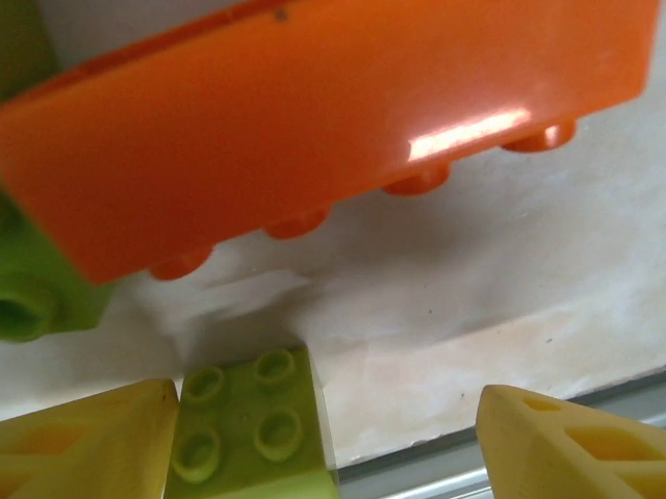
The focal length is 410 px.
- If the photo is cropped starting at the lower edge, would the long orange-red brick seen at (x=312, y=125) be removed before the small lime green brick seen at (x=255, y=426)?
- No
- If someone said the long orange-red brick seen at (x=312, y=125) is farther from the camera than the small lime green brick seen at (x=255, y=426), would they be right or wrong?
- Wrong
